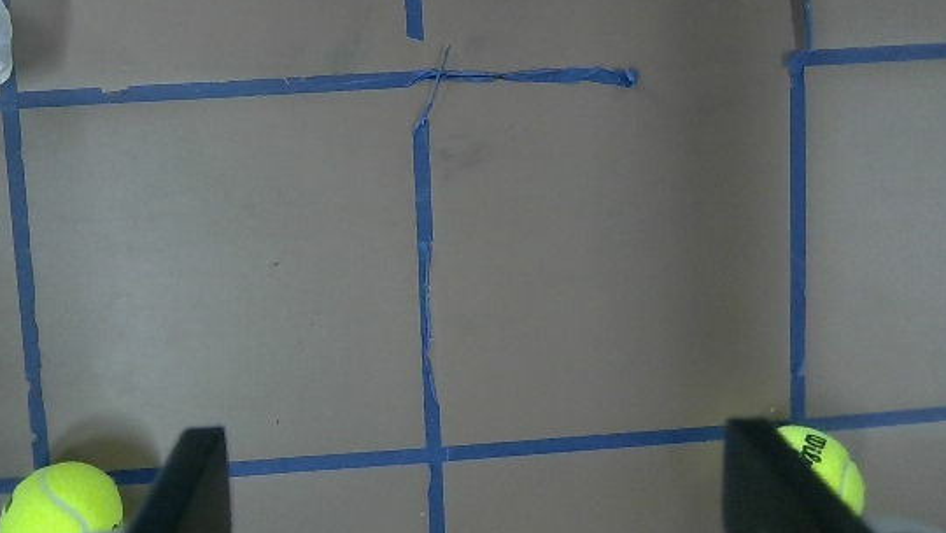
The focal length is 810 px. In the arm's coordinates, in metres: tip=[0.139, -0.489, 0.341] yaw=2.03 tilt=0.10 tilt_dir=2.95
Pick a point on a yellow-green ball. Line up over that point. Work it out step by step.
Yellow-green ball: at (69, 500)
Where the gripper would land: (401, 229)
Offset right in the image ≈ -0.192 m
Offset up in the image ≈ -0.143 m
Image right, in the arm's axes = (cos(yaw), sin(yaw)) = (cos(2.03), sin(2.03)) = (-0.443, 0.896)
Image up, in the arm's axes = (-sin(yaw), cos(yaw)) = (-0.896, -0.443)
Move = offset right × image right + offset up × image up = -0.192 × (-0.443, 0.896) + (-0.143) × (-0.896, -0.443) = (0.213, -0.109) m
New position = tip + move = (0.139, -0.489) + (0.213, -0.109) = (0.352, -0.598) m
Distance to move = √(0.213² + (-0.109)²) = 0.239 m
Lined up before the move (within 0.02 m)? 0.239 ≥ 0.02, so no
